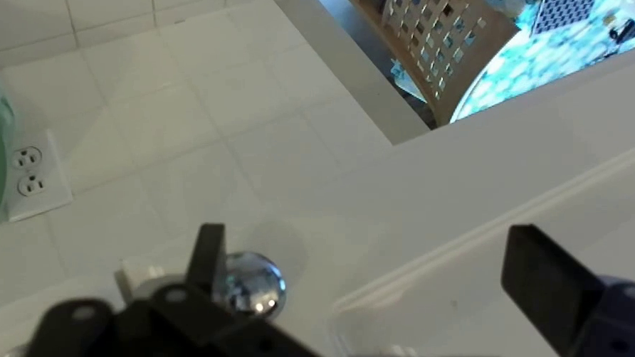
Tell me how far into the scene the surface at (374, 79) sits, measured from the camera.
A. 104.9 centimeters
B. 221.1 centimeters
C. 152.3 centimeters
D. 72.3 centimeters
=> D
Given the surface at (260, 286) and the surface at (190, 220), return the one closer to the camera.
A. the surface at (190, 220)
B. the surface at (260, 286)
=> B
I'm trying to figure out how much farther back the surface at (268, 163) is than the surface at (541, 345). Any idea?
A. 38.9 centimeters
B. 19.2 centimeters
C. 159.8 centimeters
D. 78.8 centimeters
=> A
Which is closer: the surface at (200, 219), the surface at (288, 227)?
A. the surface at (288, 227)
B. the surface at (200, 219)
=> A
